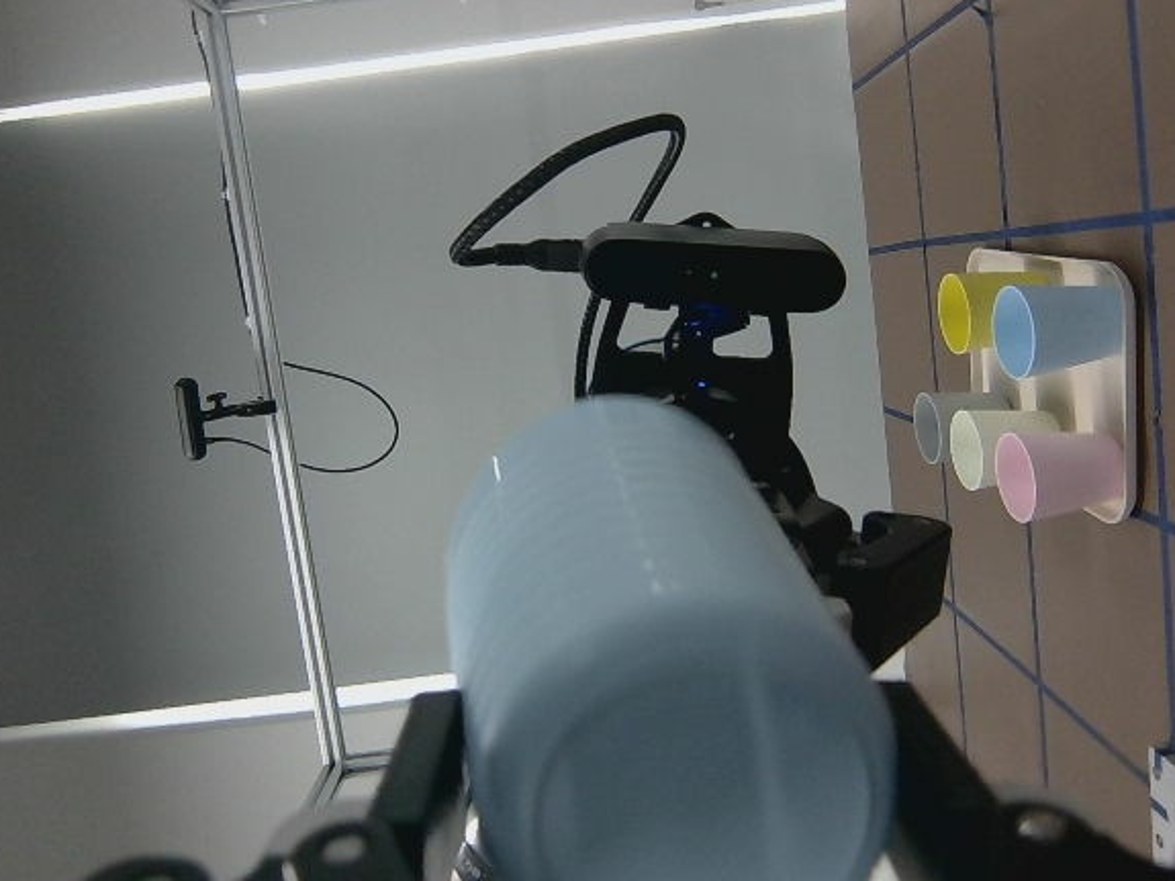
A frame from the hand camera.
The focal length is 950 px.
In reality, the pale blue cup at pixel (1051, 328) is 65mm wide.
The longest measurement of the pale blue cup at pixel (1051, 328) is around 98mm.
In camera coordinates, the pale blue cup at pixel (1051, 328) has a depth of 736mm.
